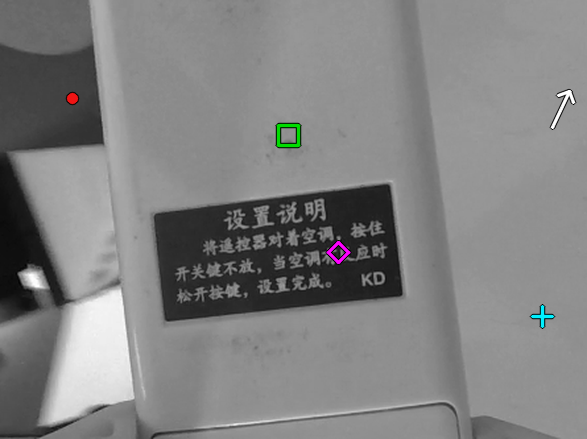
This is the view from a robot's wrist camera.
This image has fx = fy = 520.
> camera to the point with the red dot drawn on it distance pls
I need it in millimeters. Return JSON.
{"estimate_mm": 592}
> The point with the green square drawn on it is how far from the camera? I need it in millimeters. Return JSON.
{"estimate_mm": 80}
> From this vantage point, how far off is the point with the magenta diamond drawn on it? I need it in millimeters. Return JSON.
{"estimate_mm": 77}
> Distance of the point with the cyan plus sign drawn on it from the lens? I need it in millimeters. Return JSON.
{"estimate_mm": 211}
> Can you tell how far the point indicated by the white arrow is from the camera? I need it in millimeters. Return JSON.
{"estimate_mm": 223}
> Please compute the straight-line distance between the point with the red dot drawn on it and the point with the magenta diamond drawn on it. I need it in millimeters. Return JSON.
{"estimate_mm": 589}
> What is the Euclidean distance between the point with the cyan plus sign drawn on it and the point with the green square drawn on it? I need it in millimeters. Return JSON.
{"estimate_mm": 176}
